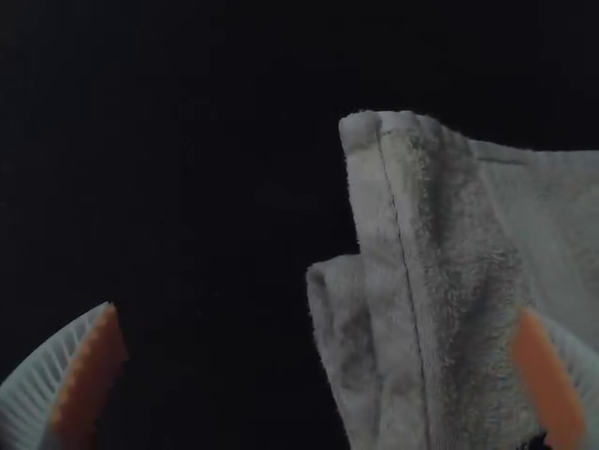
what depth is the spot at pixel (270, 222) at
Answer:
168 mm.
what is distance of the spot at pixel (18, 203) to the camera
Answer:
149 mm.
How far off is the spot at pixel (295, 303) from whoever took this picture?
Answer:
162 mm.
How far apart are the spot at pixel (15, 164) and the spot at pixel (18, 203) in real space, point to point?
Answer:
16 mm.
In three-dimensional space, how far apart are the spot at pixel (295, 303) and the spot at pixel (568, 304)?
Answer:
105 mm.
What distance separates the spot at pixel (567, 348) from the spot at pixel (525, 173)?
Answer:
111 mm.
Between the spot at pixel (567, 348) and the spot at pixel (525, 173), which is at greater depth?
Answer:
The spot at pixel (525, 173).
